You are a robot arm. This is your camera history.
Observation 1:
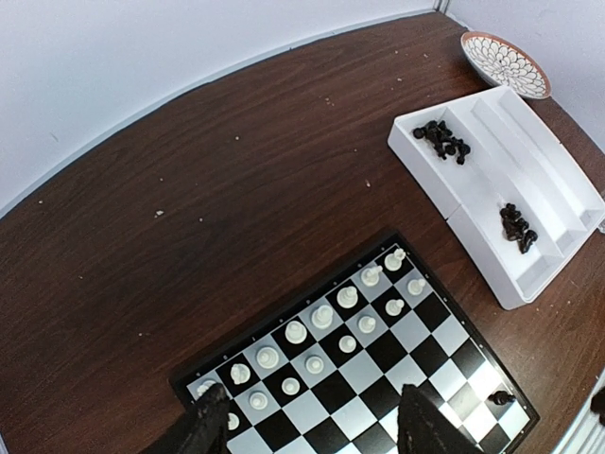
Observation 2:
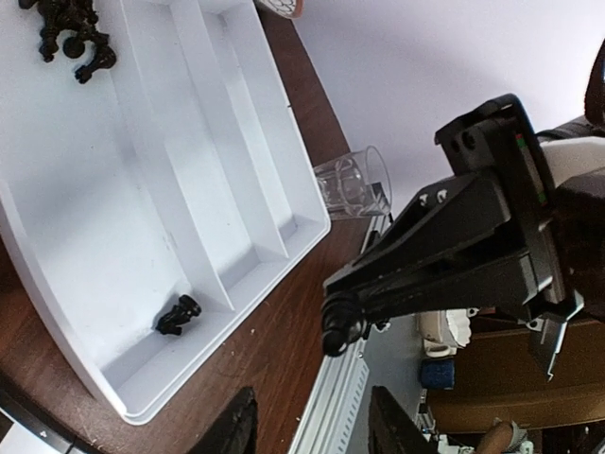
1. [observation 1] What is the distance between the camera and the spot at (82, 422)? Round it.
The z-distance from the camera to the spot at (82, 422) is 24 cm.
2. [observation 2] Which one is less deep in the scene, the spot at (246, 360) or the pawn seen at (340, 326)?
For the spot at (246, 360) versus the pawn seen at (340, 326), closer to the camera is the pawn seen at (340, 326).
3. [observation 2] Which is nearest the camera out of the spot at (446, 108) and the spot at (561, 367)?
Of the spot at (561, 367) and the spot at (446, 108), the one nearer the lens is the spot at (446, 108).
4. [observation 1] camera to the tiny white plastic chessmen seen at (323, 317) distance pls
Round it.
The tiny white plastic chessmen seen at (323, 317) lies at roughly 29 cm from the camera.
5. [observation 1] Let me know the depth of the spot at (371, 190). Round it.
The distance between the lens and the spot at (371, 190) is 37 cm.
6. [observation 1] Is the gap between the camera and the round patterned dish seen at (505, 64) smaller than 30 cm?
No
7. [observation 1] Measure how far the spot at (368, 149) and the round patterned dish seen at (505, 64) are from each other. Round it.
A string stretched from the spot at (368, 149) to the round patterned dish seen at (505, 64) would measure 42 cm.
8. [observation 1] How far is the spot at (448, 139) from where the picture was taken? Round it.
The distance from the camera to the spot at (448, 139) is 39 cm.
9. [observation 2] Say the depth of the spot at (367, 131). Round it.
The z-distance from the camera to the spot at (367, 131) is 56 cm.
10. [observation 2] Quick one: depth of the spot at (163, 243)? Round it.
The camera sees the spot at (163, 243) at a depth of 20 cm.
